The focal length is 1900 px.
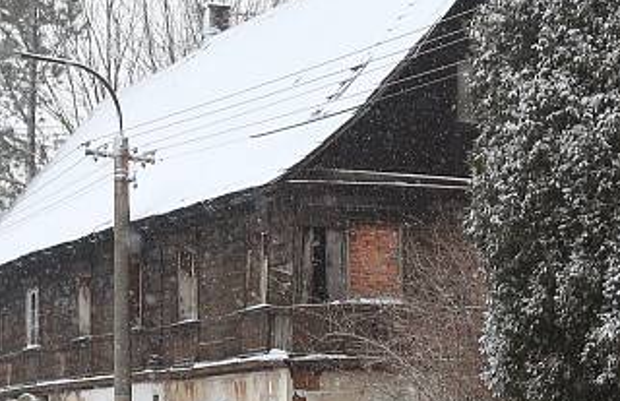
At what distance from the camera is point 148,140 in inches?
1539

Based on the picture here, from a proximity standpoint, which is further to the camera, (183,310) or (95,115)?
(95,115)

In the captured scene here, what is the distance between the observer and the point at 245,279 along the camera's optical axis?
96.1 ft

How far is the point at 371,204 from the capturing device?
28.7m

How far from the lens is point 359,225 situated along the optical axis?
2867 centimetres

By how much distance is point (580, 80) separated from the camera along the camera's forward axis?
67.4 ft

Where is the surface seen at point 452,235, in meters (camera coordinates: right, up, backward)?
(2.10, -0.52, -28.09)

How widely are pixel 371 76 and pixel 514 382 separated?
9945mm

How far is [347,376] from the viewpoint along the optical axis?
28055mm

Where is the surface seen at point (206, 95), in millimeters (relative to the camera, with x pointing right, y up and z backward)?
(-2048, 2065, -37622)

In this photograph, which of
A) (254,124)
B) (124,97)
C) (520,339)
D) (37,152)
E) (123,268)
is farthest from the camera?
(37,152)

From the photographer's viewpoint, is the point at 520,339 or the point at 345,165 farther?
the point at 345,165

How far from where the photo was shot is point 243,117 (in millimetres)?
33732

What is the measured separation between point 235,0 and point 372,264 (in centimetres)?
2753

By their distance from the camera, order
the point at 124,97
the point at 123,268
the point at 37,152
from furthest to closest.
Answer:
the point at 37,152 → the point at 124,97 → the point at 123,268

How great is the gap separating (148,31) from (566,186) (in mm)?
38911

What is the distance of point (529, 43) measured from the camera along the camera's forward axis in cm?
2165

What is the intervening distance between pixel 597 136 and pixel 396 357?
696 centimetres

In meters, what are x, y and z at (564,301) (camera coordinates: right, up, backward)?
(2.65, -1.05, -19.75)

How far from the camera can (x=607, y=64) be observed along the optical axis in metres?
20.2

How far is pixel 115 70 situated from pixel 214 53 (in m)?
16.6

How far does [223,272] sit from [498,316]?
9.88 meters

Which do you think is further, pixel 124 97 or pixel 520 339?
pixel 124 97
